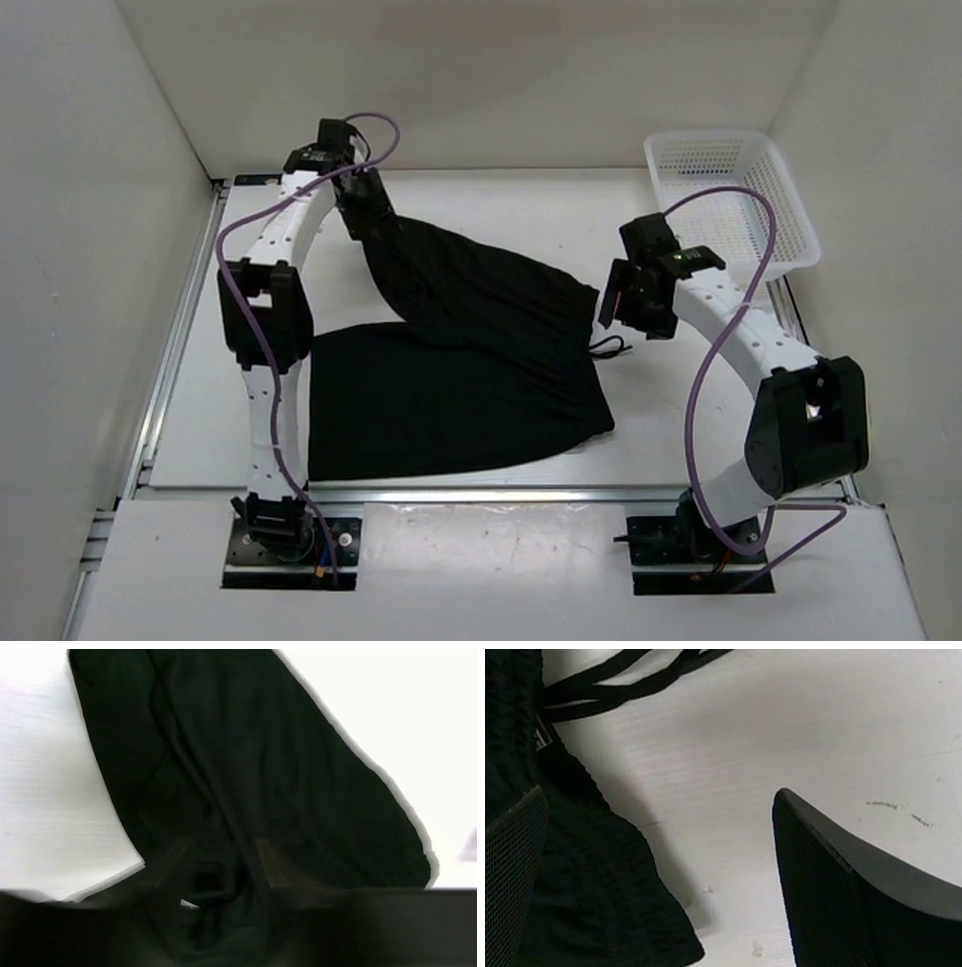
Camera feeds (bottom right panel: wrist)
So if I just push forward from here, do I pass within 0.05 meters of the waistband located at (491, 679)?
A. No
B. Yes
A
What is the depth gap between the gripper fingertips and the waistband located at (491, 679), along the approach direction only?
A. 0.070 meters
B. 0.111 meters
A
